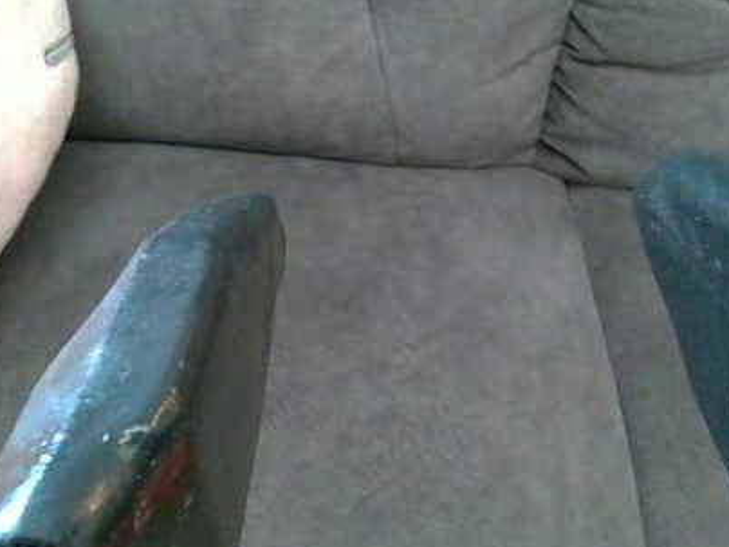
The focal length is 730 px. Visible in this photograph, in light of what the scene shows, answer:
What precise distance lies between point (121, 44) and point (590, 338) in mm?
341

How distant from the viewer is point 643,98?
19.55 inches

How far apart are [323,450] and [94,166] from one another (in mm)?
250

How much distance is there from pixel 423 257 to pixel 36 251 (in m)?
0.229

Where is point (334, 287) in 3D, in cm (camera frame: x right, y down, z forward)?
(-1.7, 0.7, 42.3)

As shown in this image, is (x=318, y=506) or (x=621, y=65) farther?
(x=621, y=65)

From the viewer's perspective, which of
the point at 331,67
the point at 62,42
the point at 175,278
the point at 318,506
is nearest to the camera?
the point at 175,278

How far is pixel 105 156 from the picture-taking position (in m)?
0.479

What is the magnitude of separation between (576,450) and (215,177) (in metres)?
0.275

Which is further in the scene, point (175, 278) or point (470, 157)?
point (470, 157)

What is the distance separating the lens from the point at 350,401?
375 millimetres

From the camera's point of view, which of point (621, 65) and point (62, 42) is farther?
point (621, 65)

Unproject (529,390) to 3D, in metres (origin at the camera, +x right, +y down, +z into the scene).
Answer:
(0.090, 0.063, 0.400)

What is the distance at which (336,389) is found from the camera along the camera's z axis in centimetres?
38.0

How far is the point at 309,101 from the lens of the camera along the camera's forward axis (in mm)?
472

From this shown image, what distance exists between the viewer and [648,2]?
18.19 inches

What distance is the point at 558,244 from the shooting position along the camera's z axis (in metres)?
0.488

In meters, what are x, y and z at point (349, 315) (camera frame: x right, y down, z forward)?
(-0.009, 0.022, 0.411)

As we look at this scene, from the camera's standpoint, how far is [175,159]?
1.584 ft

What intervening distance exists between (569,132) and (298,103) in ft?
0.656

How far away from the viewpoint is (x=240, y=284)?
72mm

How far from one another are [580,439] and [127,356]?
362 mm

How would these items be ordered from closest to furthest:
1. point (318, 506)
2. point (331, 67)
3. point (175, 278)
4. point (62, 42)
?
point (175, 278), point (318, 506), point (62, 42), point (331, 67)
